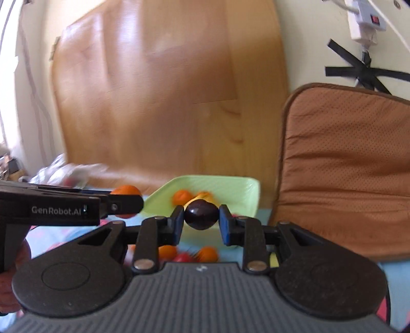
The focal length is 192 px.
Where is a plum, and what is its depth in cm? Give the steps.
Position in the image: (201, 214)
Edge pixels: (201, 199), (201, 230)
Size in pixels = 230 − 199 = 31 px
True size ≈ 2.3 cm
Depth = focal length × true size / size in pixels = 192 × 2.3 / 31 = 14.2 cm
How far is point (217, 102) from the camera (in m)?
0.333
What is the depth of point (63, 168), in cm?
44.4
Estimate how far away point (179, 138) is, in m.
0.400
